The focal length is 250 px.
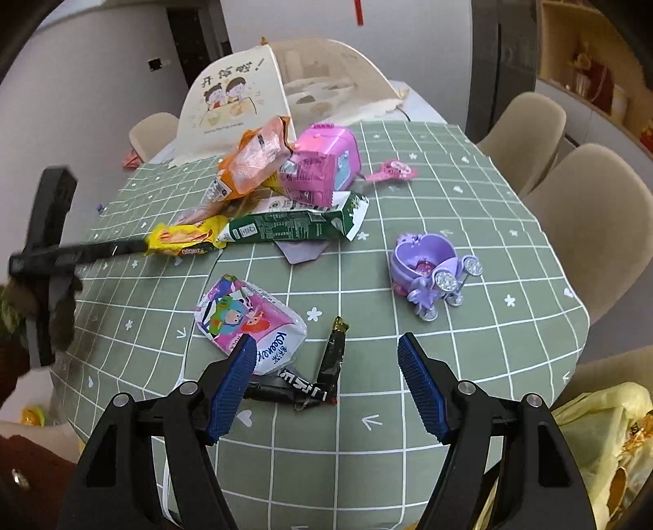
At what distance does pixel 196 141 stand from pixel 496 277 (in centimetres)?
64.4

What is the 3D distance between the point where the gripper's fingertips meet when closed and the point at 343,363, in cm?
7.6

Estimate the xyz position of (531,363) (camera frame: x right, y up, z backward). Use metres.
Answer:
(0.186, -0.081, -0.162)

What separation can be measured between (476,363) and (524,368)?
0.174 feet

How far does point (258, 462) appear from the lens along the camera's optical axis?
0.495ft

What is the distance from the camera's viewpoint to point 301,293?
0.241 meters

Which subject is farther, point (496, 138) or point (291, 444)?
point (496, 138)

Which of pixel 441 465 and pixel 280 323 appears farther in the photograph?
pixel 280 323

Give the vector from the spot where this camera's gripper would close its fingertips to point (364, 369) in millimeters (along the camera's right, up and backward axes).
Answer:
(29, -39, -61)

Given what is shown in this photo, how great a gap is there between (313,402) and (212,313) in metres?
0.128

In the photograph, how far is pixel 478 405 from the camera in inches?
2.43

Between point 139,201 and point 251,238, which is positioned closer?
point 251,238

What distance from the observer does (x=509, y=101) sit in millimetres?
887

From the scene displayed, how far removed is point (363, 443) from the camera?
15.4cm

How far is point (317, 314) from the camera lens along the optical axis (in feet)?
0.741

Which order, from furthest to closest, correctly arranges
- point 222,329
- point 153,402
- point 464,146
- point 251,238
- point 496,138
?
point 496,138, point 464,146, point 251,238, point 222,329, point 153,402

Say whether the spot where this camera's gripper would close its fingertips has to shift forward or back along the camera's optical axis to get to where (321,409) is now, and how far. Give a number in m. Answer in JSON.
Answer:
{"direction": "forward", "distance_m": 0.045}

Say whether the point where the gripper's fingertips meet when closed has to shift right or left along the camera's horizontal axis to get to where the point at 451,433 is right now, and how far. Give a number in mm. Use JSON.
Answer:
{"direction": "right", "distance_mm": 36}

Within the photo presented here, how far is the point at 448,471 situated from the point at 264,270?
0.815ft

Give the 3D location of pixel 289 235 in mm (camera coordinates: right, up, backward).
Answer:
(-40, 43, -269)

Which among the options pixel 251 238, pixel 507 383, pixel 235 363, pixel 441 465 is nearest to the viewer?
pixel 235 363

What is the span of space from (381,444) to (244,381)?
0.124 metres

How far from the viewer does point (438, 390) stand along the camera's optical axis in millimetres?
73

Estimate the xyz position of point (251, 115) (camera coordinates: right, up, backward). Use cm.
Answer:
(-15.8, 33.3, -43.4)

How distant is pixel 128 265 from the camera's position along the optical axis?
12.15 inches

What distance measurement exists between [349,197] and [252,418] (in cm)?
23.1

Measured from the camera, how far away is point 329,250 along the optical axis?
0.269 m
